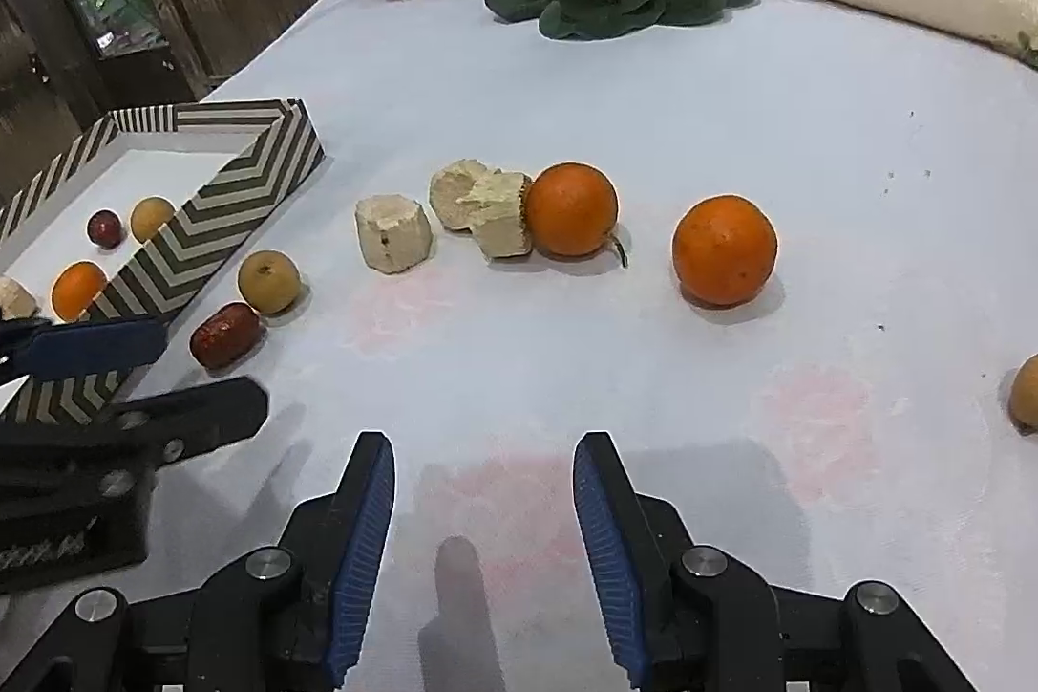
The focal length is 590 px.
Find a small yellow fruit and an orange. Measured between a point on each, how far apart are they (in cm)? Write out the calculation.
Small yellow fruit: at (269, 285), depth ≈ 21.1 cm
Orange: at (726, 242), depth ≈ 16.0 cm
Gap in the image plane ≈ 15.0 cm
Depth gap = 21.1 - 16.0 = 5.1 cm
Distance = √(gap in the image plane² + depth gap²) = √(15.0² + 5.1²) = 15.8 cm
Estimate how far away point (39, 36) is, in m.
1.341
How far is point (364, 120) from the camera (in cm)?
31.8
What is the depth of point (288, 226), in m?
0.263
